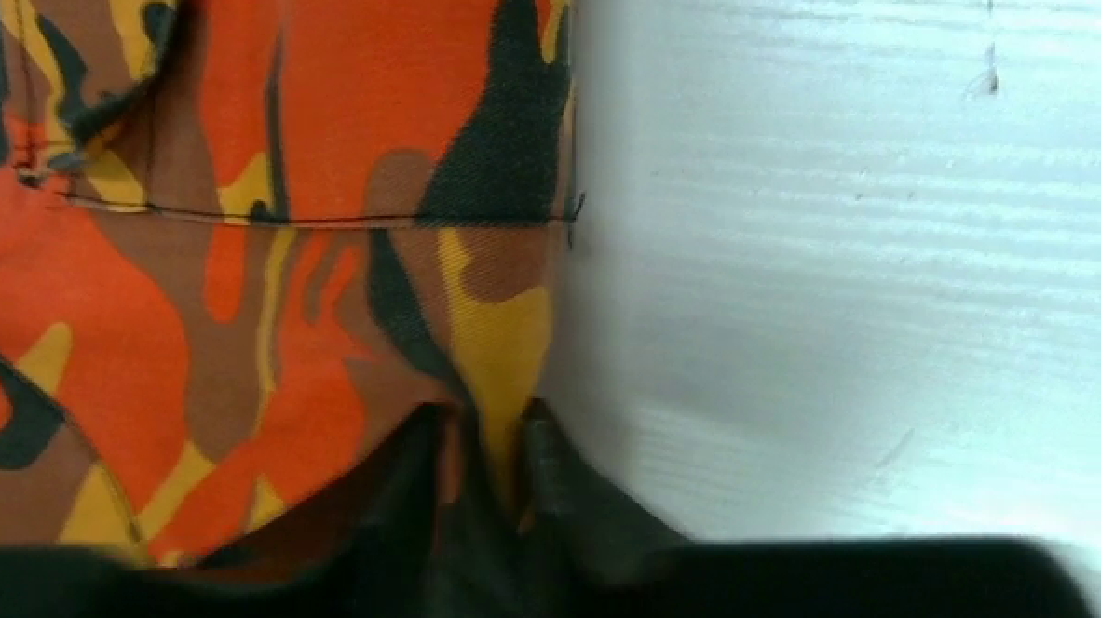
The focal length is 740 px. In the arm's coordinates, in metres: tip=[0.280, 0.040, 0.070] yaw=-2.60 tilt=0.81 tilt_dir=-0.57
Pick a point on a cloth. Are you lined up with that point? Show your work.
Cloth: pixel (502, 375)
Going straight down, the gripper lands at: (484, 415)
Offset right in the image ≈ 0.002 m
Offset up in the image ≈ 0.008 m
Image right, in the arm's axes = (cos(yaw), sin(yaw)) = (cos(-2.60), sin(-2.60)) = (-0.857, -0.516)
Image up, in the arm's axes = (-sin(yaw), cos(yaw)) = (0.516, -0.857)
Move = offset right × image right + offset up × image up = 0.002 × (-0.857, -0.516) + 0.008 × (0.516, -0.857) = (0.002, -0.008) m
New position = tip + move = (0.280, 0.040) + (0.002, -0.008) = (0.282, 0.032) m
Distance to move = √(0.002² + (-0.008)²) = 0.008 m
Lined up (within 0.02 m)? 0.008 < 0.02, so yes
